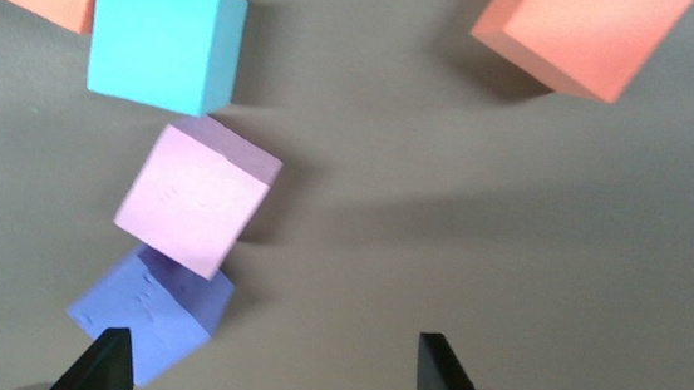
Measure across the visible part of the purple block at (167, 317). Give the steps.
Physical size ≈ 6.5 cm
Endpoints: (116, 265), (197, 347)
Apparent size = sqrt((197 - 116)^2 + (347 - 265)^2) = 115 px
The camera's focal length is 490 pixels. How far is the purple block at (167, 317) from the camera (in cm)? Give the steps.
Depth = focal length * physical size / apparent size = 490 * 6.5 / 115 = 27.7 cm
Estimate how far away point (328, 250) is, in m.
0.32
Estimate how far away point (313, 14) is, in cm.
28.1
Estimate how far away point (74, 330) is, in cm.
34.7
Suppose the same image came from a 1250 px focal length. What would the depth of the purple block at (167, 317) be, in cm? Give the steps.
Depth = focal length * physical size / apparent size = 1250 * 6.5 / 115 = 70.7 cm
